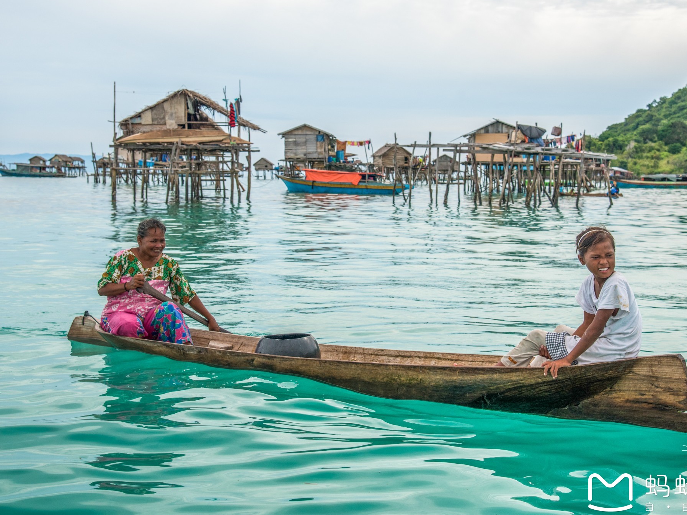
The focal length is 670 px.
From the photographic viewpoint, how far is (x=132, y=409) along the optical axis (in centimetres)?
444

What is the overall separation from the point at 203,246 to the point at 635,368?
37.4 feet

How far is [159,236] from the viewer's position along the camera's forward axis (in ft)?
17.1

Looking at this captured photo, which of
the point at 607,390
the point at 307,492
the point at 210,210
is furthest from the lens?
the point at 210,210

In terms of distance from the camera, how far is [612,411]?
13.2 feet

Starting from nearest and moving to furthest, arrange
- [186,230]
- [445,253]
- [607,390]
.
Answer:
[607,390]
[445,253]
[186,230]

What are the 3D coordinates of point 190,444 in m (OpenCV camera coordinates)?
(-0.89, 1.08, 3.86)

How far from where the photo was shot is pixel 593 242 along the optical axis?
149 inches

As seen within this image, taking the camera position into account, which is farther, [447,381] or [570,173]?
[570,173]

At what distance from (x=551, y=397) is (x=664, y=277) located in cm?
726

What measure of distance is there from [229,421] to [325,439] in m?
0.69

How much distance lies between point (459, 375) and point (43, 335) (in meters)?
4.37

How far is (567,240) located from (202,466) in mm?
13939

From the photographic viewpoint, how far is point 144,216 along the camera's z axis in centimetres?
2237

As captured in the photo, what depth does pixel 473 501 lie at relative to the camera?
3211 millimetres

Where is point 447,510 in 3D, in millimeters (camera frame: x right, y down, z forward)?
(487, 1190, 3120)

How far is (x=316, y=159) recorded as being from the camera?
48.9 meters

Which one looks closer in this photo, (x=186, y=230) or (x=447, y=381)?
(x=447, y=381)

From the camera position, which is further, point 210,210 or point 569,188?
point 569,188

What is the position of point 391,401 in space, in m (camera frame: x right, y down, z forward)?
(0.33, 0.99, 4.55)

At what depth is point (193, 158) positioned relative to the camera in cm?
3235

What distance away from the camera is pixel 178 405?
453cm

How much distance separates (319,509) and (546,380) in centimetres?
170
